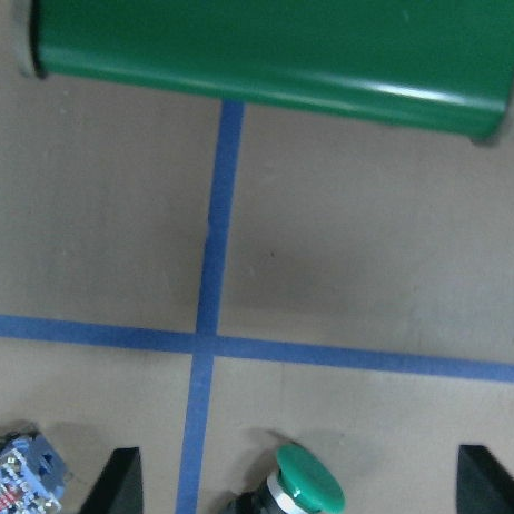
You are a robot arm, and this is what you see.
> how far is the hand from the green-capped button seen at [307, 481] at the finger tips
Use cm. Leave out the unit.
7.1
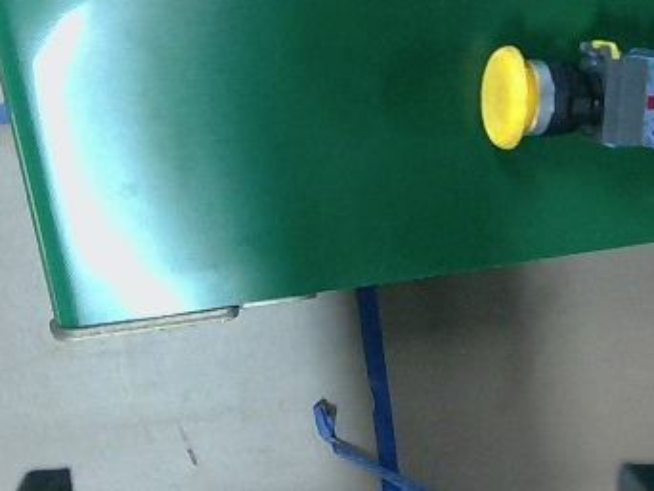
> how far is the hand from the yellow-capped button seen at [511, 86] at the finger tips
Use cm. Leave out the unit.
19.7
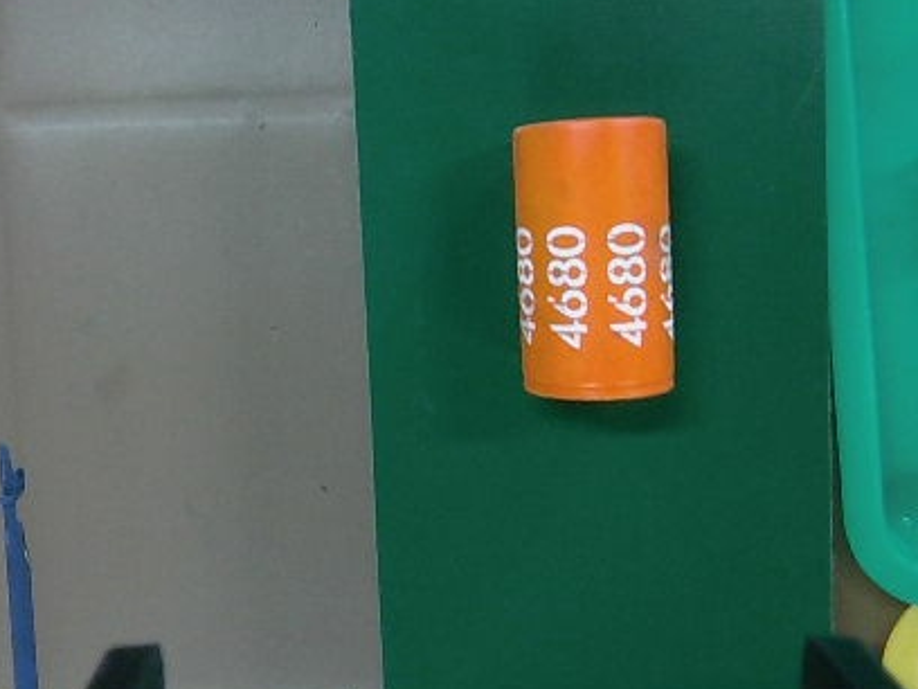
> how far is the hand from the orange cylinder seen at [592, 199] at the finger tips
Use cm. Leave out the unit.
17.2
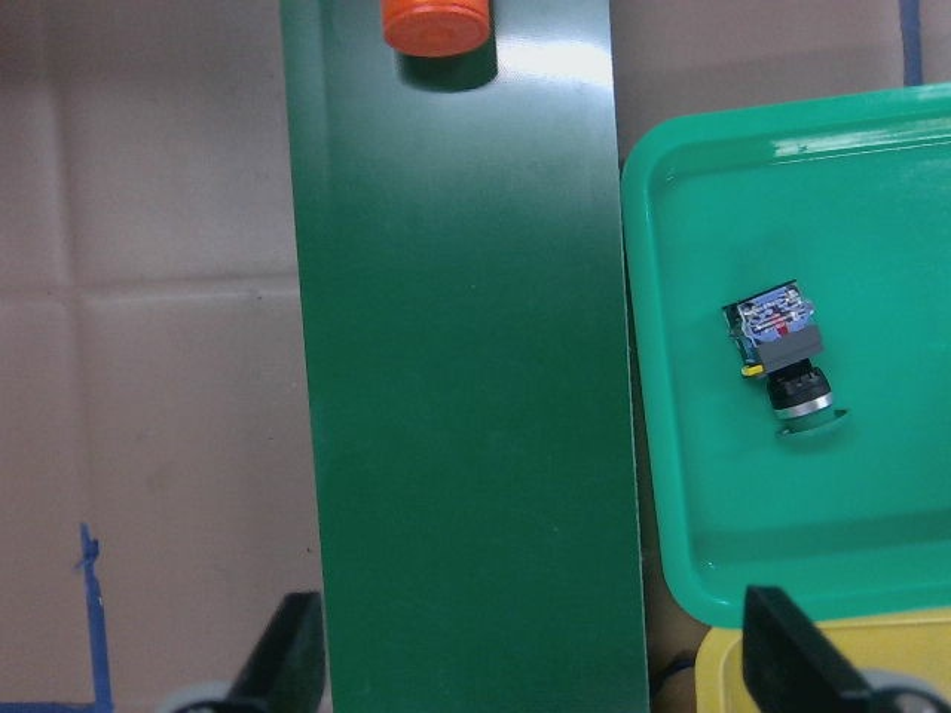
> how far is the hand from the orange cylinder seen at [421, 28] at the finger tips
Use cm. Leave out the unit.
23.3
